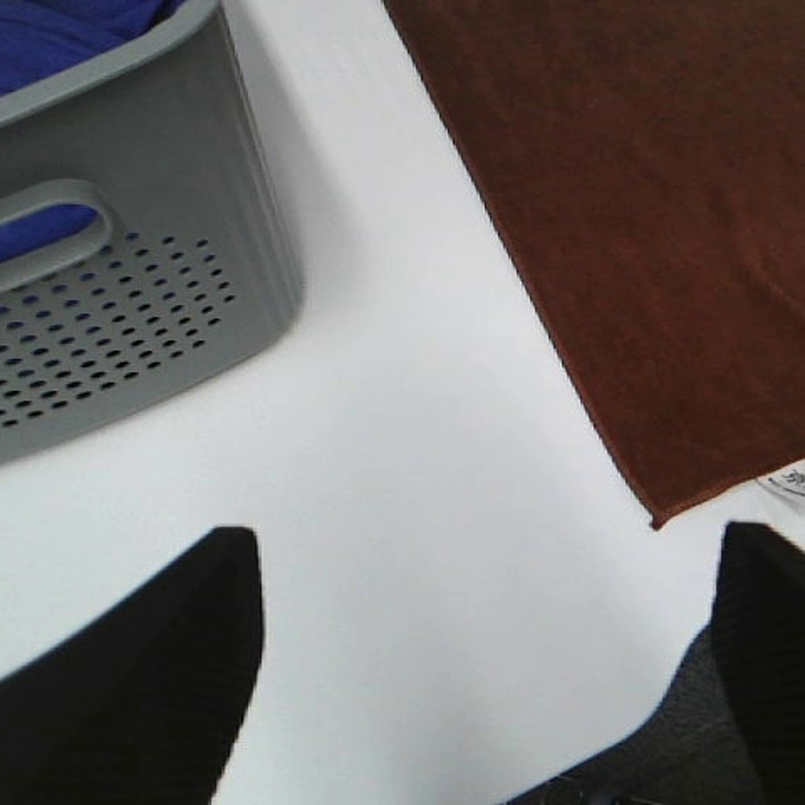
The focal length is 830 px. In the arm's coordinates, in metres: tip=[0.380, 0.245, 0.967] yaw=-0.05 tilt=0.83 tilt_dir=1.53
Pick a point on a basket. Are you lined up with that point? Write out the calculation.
Basket: pixel (106, 317)
Spot straight below the gripper: (479, 710)
Gap right in the picture ≈ -0.145 m
Gap up in the picture ≈ 0.134 m
Picture right, in the arm's axes = (cos(yaw), sin(yaw)) = (cos(-0.05), sin(-0.05)) = (0.999, -0.050)
Picture up, in the arm's axes = (-sin(yaw), cos(yaw)) = (0.050, 0.999)
Move = gap right * picture right + gap up * picture up = -0.145 * (0.999, -0.050) + 0.134 * (0.050, 0.999) = (-0.138, 0.141) m
New position = tip + move = (0.380, 0.245) + (-0.138, 0.141) = (0.242, 0.386) m
Length of the move = sqrt((-0.138)^2 + 0.141^2) = 0.197 m
Lined up (within 0.02 m)? 0.197 >= 0.02, so no
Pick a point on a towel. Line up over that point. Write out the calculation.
Towel: pixel (742, 218)
Spot straight below the gripper: (479, 710)
Gap right in the picture ≈ 0.142 m
Gap up in the picture ≈ 0.249 m
Picture right, in the arm's axes = (cos(yaw), sin(yaw)) = (cos(-0.05), sin(-0.05)) = (0.999, -0.050)
Picture up, in the arm's axes = (-sin(yaw), cos(yaw)) = (0.050, 0.999)
Move = gap right * picture right + gap up * picture up = 0.142 * (0.999, -0.050) + 0.249 * (0.050, 0.999) = (0.154, 0.242) m
New position = tip + move = (0.380, 0.245) + (0.154, 0.242) = (0.534, 0.487) m
Length of the move = sqrt(0.154^2 + 0.242^2) = 0.287 m
Lined up before the move (within 0.02 m)? 0.287 >= 0.02, so no
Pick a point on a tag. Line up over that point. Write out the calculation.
Tag: pixel (804, 490)
Spot straight below the gripper: (479, 710)
Gap right in the picture ≈ 0.147 m
Gap up in the picture ≈ 0.092 m
Picture right, in the arm's axes = (cos(yaw), sin(yaw)) = (cos(-0.05), sin(-0.05)) = (0.999, -0.050)
Picture up, in the arm's axes = (-sin(yaw), cos(yaw)) = (0.050, 0.999)
Move = gap right * picture right + gap up * picture up = 0.147 * (0.999, -0.050) + 0.092 * (0.050, 0.999) = (0.151, 0.085) m
New position = tip + move = (0.380, 0.245) + (0.151, 0.085) = (0.531, 0.330) m
Length of the move = sqrt(0.151^2 + 0.085^2) = 0.173 m
Lined up before the move (within 0.02 m)? 0.173 >= 0.02, so no
